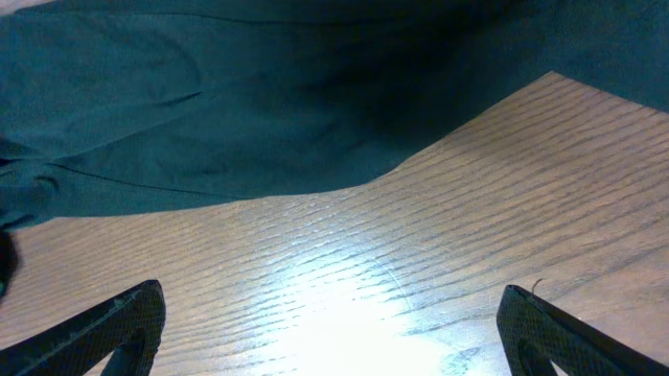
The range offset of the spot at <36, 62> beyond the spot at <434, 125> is 0.042 m.
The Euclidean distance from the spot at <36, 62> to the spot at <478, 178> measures 0.298 m.
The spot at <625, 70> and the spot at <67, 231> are 0.354 m apart.
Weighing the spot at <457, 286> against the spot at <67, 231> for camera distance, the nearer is the spot at <457, 286>.
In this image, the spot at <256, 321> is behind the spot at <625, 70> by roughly 0.047 m.
